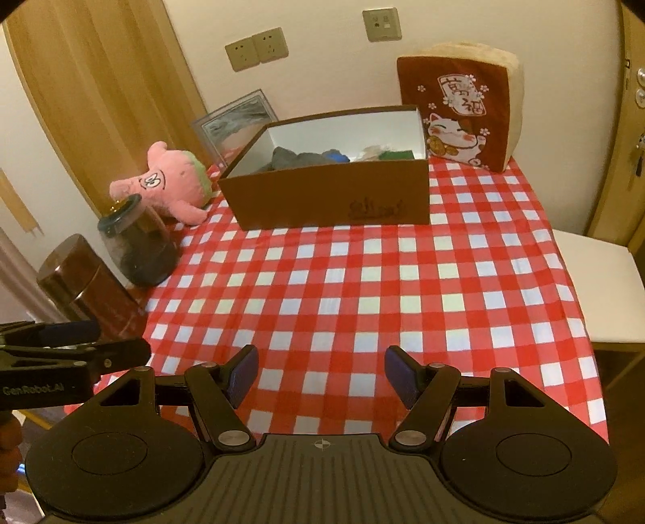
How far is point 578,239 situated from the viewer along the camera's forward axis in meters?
0.705

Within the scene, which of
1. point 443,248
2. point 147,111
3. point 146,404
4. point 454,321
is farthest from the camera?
point 147,111

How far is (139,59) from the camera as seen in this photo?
49.2 centimetres

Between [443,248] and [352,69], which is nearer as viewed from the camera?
[443,248]

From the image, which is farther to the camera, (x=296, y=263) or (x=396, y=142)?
(x=396, y=142)

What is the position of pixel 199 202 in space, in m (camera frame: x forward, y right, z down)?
(0.619, -0.270, -0.170)

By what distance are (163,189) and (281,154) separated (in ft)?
0.845

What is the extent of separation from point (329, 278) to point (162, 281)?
1.083 ft

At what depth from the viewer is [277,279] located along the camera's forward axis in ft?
1.496

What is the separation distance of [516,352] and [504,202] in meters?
0.286

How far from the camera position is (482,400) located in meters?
0.080

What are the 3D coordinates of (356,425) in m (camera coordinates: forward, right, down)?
(0.284, 0.036, 0.151)

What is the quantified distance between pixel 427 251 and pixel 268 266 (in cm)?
24.8

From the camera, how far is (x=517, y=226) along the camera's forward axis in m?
0.400

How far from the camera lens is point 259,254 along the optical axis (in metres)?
0.508

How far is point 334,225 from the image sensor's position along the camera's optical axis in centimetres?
50.2

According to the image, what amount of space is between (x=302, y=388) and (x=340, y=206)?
280 millimetres

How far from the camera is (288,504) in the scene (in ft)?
0.129

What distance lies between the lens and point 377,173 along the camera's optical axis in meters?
0.402

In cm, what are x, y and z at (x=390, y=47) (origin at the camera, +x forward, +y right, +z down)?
(57.7, 17.2, -57.7)

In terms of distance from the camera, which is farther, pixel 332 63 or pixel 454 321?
pixel 332 63

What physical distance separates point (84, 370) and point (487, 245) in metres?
0.473

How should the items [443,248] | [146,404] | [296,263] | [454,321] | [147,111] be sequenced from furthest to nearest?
[147,111]
[296,263]
[443,248]
[454,321]
[146,404]
